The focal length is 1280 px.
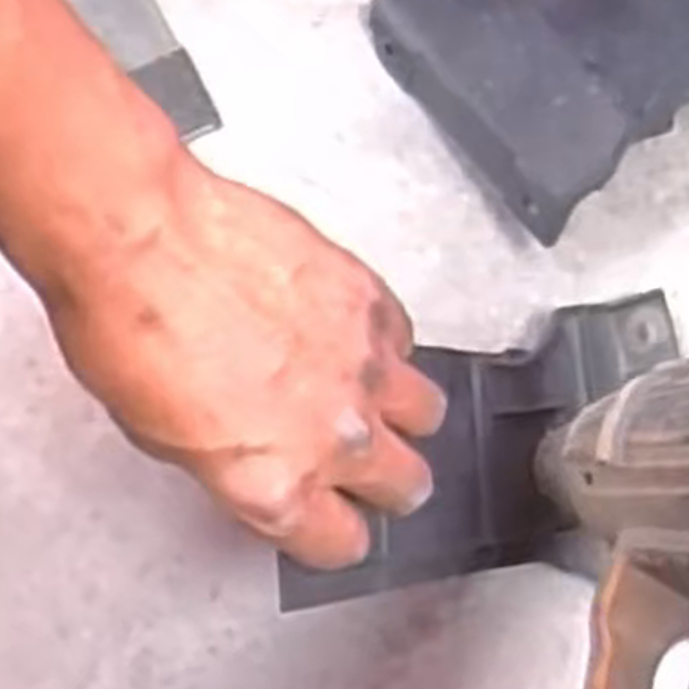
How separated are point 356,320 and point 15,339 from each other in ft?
0.840

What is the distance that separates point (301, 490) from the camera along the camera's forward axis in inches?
14.31

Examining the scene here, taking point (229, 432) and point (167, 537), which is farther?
point (167, 537)

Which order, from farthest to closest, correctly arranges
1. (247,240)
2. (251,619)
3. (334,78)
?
1. (334,78)
2. (251,619)
3. (247,240)

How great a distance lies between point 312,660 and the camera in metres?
0.541

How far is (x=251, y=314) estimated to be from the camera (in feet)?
1.174

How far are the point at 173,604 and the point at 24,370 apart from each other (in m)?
0.122

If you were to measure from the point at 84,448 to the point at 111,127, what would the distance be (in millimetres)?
259

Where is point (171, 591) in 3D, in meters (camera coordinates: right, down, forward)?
(-0.072, 0.103, 0.550)

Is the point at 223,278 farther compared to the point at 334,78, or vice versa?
the point at 334,78

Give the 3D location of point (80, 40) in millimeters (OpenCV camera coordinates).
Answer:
(-68, -78, 328)

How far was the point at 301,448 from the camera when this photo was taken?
36.0 centimetres

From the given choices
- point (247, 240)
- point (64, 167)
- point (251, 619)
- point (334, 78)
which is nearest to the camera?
point (64, 167)

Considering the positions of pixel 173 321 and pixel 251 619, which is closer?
pixel 173 321

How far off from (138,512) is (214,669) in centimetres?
7.3

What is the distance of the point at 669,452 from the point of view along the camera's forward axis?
0.371 meters

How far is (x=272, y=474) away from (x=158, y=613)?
21.3cm

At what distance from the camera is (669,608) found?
0.415m

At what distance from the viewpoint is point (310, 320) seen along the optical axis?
1.198ft

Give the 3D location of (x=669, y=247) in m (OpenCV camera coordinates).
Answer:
(0.149, -0.044, 0.582)

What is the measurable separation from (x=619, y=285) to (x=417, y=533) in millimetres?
170

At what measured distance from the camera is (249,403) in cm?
35.7

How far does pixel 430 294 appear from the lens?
0.576 meters
